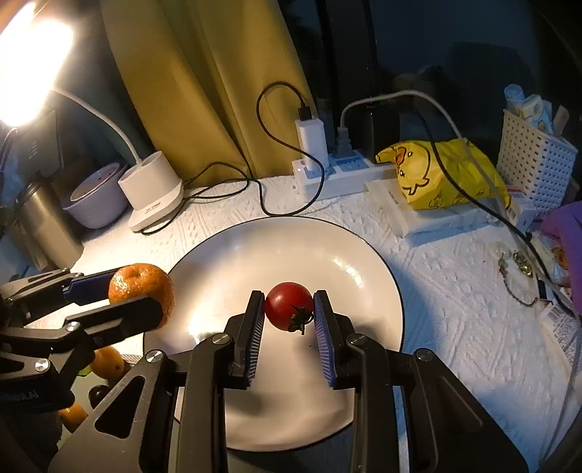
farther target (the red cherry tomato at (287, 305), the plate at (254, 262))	The plate.
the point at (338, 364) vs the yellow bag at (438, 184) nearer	The point at (338, 364).
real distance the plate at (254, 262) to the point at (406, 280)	12.6 cm.
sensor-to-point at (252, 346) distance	8.1 cm.
